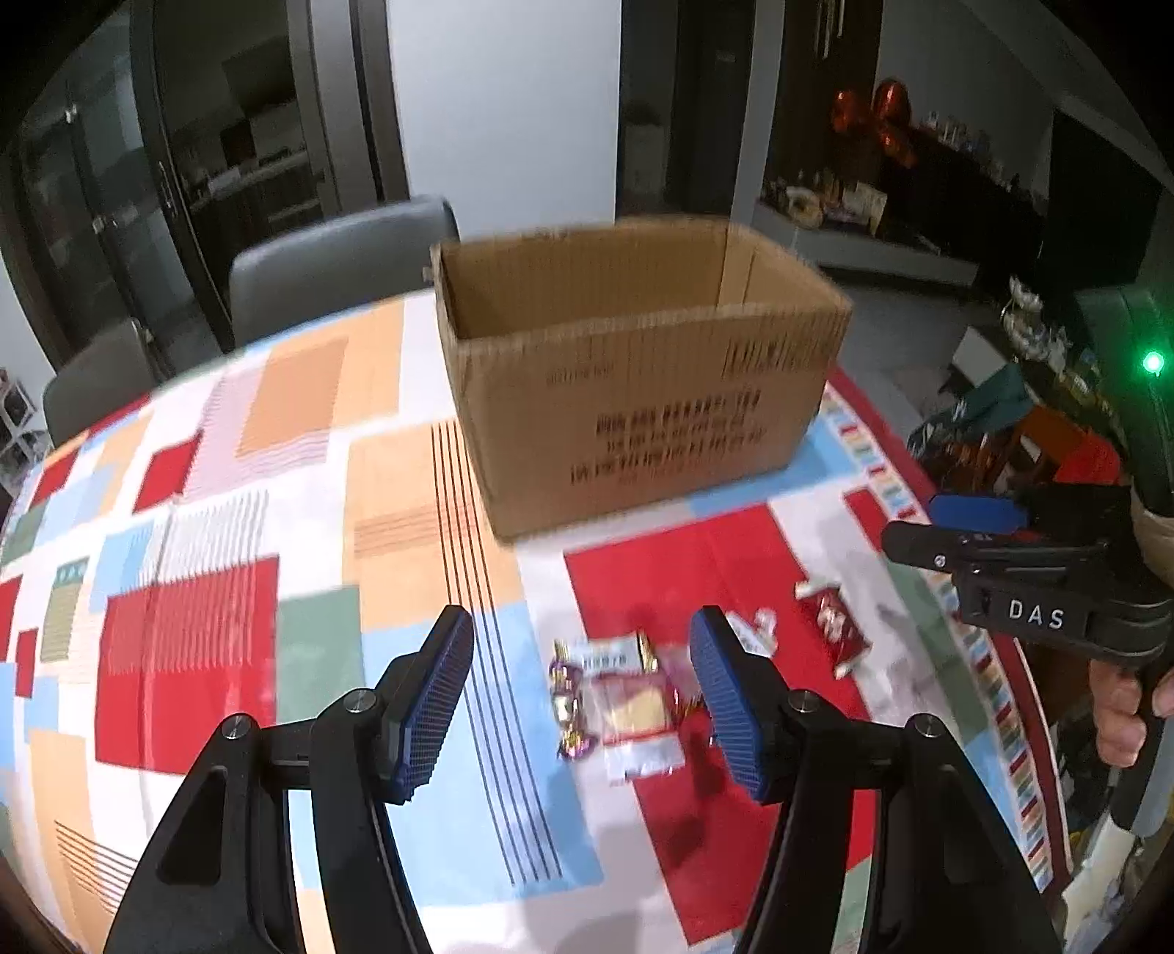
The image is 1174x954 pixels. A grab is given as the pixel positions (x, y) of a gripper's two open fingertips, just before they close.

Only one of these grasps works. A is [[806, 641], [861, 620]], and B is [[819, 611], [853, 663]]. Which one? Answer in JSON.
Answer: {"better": "A", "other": "too_narrow"}

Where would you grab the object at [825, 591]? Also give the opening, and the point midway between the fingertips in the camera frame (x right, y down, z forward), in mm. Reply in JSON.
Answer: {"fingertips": [[805, 643], [854, 611]], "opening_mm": 48, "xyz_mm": [163, 83, 254]}

